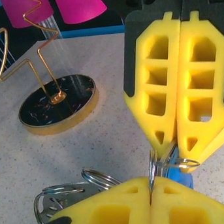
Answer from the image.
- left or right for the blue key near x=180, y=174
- right
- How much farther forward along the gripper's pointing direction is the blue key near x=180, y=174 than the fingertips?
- around 1.8 centimetres
